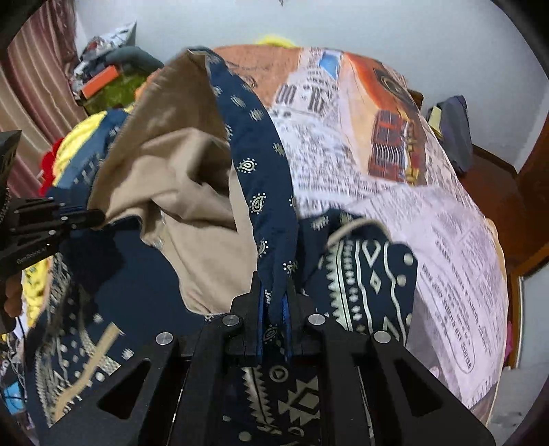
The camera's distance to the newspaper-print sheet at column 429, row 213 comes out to 17.8 cm.
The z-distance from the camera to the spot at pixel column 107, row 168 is 15.2 cm.
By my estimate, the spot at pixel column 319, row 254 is 14.1 cm from the camera.
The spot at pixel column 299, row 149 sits 23.4 cm from the camera.
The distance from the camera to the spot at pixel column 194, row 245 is 15.5 cm.
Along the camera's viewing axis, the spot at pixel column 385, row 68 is 41.7 cm out.
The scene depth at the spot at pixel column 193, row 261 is 14.9 cm.
